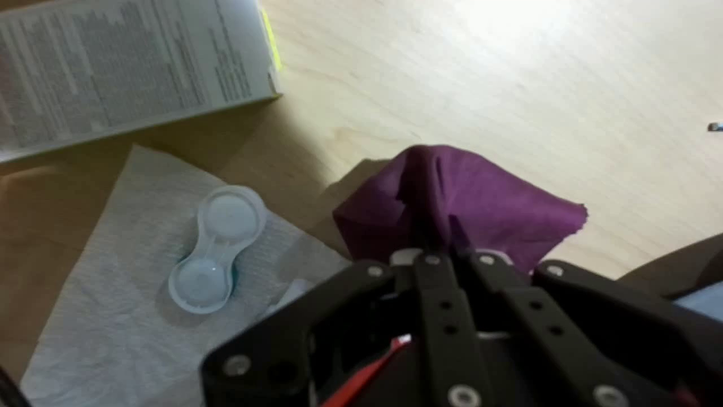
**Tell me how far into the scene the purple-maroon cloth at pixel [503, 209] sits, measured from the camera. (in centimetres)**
Roughly 16.0 cm from the viewpoint.

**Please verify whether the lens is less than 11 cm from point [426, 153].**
Nope.

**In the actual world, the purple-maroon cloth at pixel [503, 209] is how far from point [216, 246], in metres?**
0.130 m

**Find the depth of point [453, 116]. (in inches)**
Its depth is about 8.0 in.

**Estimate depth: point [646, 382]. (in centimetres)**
Around 7.7 cm.

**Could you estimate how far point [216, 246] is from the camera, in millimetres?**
Approximately 197 mm.

